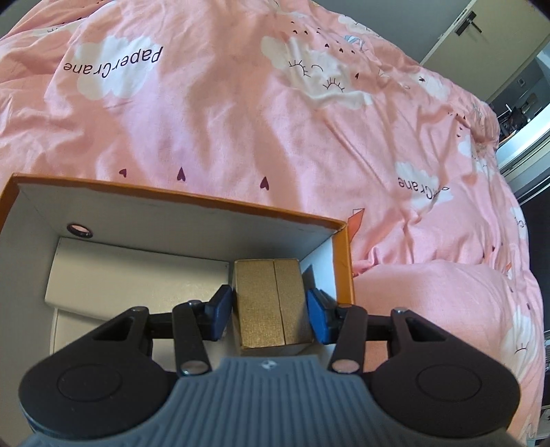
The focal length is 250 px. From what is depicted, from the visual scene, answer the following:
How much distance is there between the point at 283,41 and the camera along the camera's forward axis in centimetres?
37.7

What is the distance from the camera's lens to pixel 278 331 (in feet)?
0.43

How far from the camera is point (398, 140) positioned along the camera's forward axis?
0.41 m

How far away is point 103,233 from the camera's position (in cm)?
16.5

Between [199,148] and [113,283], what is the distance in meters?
0.16

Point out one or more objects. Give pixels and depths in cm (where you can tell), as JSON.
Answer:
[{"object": "orange cardboard box", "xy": [343, 261], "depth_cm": 14.8}, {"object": "flat white box", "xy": [138, 275], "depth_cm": 18.4}, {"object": "gold gift box", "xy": [272, 306], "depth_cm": 13.9}, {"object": "handle", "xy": [470, 22]}]

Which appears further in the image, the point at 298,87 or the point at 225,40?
the point at 298,87

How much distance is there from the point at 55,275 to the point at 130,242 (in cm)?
7.8

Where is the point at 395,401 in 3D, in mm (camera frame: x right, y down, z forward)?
(28, 38, 43)

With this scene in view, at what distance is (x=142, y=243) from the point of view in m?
0.18

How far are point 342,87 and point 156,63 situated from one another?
0.32 meters

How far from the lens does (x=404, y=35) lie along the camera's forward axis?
1218 millimetres

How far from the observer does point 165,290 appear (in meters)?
0.19

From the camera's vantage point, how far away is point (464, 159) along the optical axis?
1.563 ft

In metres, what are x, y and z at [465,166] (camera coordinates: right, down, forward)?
(0.454, -0.150, 0.461)

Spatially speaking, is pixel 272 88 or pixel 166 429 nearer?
pixel 166 429

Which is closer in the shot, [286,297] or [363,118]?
[286,297]

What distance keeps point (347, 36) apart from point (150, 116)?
64.7 centimetres
